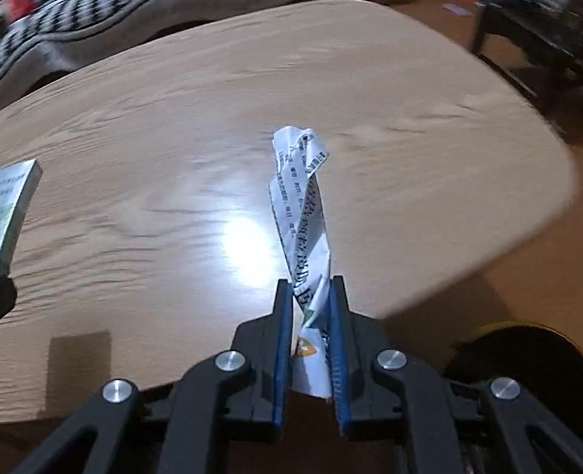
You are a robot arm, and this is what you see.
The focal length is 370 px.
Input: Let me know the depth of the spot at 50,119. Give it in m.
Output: 0.410
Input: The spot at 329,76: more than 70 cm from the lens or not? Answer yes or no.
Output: No.
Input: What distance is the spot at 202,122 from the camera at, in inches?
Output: 13.6
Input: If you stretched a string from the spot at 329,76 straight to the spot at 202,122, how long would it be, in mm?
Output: 144
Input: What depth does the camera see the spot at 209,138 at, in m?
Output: 0.326
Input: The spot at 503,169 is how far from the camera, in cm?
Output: 26.0
